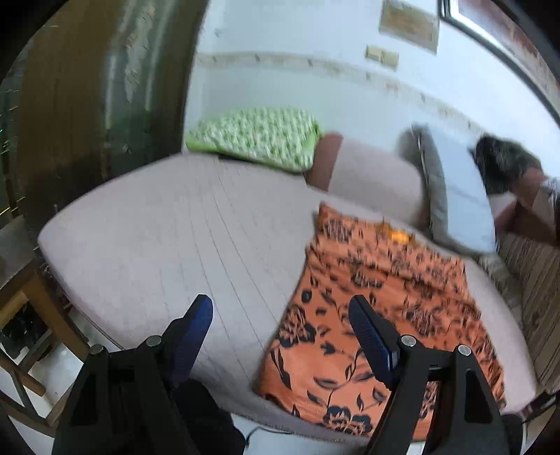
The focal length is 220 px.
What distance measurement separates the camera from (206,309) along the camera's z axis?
0.100 m

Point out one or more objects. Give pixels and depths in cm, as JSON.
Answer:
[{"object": "green patterned pillow", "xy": [256, 137], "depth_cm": 72.7}, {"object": "pale pink bed cover", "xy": [157, 237], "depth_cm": 35.5}, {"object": "grey cushion", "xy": [454, 189], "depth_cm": 57.4}]

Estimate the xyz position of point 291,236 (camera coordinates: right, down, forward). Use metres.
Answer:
(0.028, -0.003, 0.458)

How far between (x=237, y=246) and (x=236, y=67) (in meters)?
1.062

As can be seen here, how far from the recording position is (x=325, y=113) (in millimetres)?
895

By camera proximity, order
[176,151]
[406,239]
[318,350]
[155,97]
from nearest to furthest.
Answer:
[318,350] < [406,239] < [155,97] < [176,151]

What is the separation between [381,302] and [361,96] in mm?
947

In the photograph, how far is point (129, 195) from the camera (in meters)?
0.451

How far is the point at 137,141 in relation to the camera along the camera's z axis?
0.826 metres

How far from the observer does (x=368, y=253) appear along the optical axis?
17.58 inches

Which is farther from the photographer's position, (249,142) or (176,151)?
(176,151)

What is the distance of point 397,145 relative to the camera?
0.857 metres

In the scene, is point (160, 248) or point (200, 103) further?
point (200, 103)

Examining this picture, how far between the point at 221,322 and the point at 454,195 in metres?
0.813

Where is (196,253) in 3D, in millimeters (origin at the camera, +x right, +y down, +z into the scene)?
(-138, 25, 344)

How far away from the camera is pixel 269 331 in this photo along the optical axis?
258 mm

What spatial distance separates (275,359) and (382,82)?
114.9 centimetres

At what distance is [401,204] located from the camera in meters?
0.721
